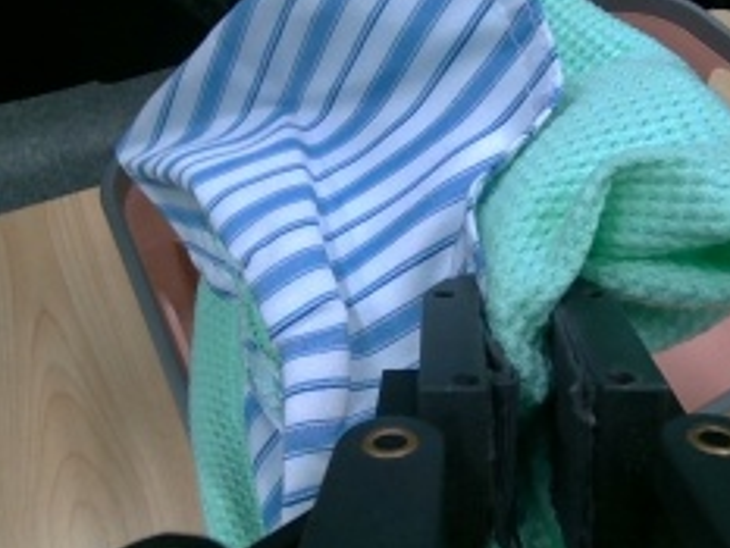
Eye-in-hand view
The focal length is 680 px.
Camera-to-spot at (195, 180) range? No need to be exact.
5 in
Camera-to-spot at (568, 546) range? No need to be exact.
3 in
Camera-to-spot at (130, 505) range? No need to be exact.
11 in
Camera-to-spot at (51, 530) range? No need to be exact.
11 in
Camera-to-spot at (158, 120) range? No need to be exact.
6 in
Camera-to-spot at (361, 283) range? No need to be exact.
5 in
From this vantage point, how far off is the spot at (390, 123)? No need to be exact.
5 in
